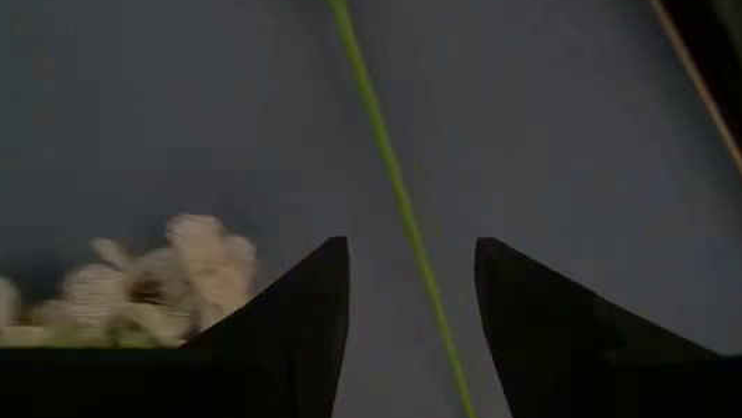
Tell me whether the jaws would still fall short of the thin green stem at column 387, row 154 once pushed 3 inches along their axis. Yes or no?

No.

